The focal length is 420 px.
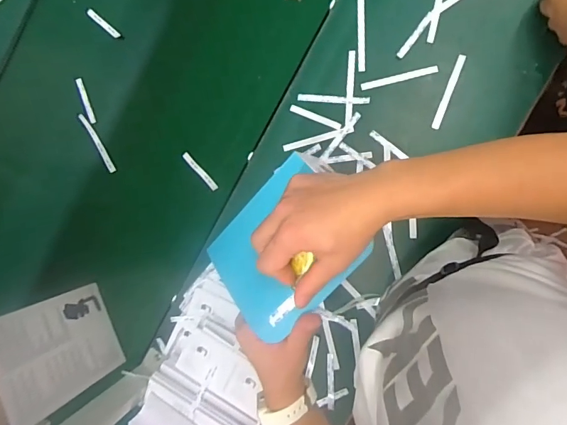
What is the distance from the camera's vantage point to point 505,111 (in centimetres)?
60.7

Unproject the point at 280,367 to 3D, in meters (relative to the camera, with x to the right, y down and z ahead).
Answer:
(0.000, 0.151, 0.435)

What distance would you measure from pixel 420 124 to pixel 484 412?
0.454 meters

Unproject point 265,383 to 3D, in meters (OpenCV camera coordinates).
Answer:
(-0.015, 0.173, 0.452)

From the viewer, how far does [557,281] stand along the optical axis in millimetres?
393

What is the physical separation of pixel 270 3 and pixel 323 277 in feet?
1.642

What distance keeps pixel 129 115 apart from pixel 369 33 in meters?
0.460

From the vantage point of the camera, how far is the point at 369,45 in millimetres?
635

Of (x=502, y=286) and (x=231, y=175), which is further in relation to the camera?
(x=231, y=175)

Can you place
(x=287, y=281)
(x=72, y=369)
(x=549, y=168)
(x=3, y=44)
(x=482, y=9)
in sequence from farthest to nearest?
(x=3, y=44) > (x=72, y=369) > (x=482, y=9) > (x=287, y=281) > (x=549, y=168)

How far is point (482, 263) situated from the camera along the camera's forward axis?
459 millimetres

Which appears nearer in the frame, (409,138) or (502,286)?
(502,286)

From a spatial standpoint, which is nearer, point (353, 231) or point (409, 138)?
point (353, 231)

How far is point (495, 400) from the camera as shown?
0.262m

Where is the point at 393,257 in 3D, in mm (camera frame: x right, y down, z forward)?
(176, 68, 657)

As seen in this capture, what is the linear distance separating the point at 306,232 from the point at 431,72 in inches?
15.86

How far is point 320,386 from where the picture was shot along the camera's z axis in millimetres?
707

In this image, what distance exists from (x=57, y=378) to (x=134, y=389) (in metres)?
0.117

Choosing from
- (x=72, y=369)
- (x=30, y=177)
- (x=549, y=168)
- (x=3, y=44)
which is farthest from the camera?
(x=30, y=177)

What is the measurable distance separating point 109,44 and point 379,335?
65.8 cm

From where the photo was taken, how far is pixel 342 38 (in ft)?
2.106

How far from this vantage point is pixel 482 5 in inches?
23.11

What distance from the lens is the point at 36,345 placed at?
67.6 centimetres
